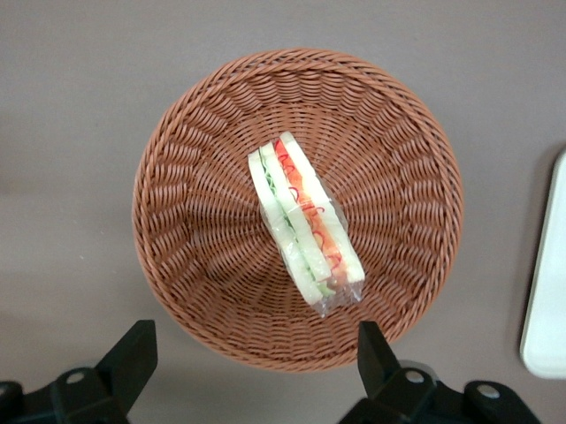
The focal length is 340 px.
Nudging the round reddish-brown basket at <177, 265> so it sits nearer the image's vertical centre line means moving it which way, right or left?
right
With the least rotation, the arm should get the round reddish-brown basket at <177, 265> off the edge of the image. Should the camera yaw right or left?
right
